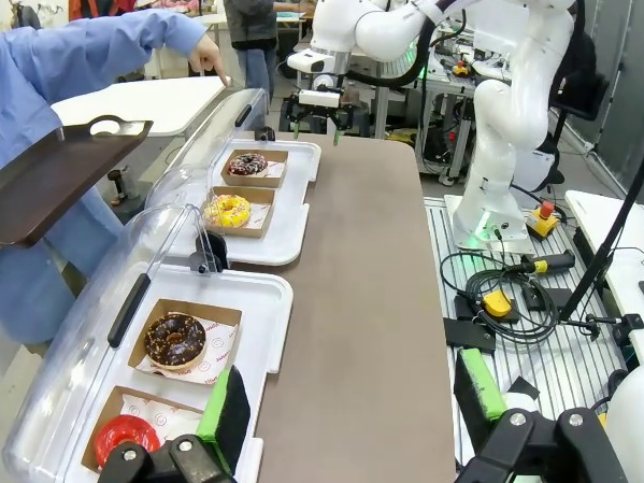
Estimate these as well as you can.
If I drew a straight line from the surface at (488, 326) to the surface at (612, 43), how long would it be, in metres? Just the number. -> 3.255
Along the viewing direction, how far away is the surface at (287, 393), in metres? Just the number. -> 0.509
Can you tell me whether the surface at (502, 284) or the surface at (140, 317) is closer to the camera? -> surface at (140, 317)
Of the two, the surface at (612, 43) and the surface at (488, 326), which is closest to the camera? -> surface at (488, 326)
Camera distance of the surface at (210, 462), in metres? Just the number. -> 0.096
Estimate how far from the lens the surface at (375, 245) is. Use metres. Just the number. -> 0.746
